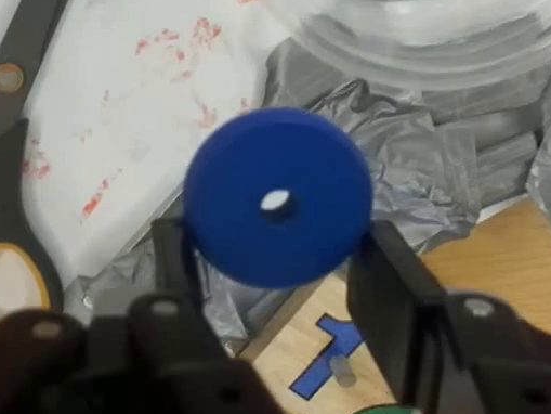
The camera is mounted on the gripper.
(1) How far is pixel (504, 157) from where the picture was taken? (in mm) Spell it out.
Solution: Two hundred ninety-two millimetres.
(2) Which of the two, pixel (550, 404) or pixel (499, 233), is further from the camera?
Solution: Pixel (499, 233).
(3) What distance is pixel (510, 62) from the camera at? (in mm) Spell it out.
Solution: Two hundred eighty-five millimetres.
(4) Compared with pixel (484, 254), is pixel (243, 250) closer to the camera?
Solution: Yes.
